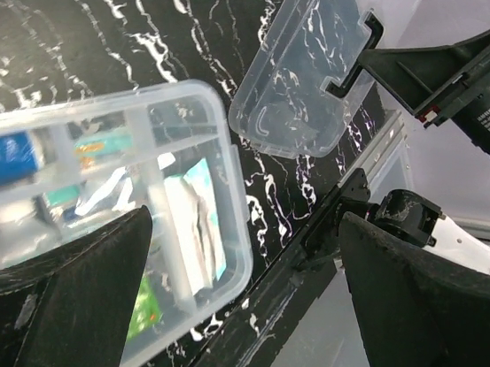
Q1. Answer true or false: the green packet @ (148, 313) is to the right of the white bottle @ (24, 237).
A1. True.

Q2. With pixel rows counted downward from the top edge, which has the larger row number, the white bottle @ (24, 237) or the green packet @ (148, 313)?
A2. The green packet.

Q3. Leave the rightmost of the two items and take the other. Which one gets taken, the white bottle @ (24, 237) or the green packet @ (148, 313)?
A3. The white bottle.

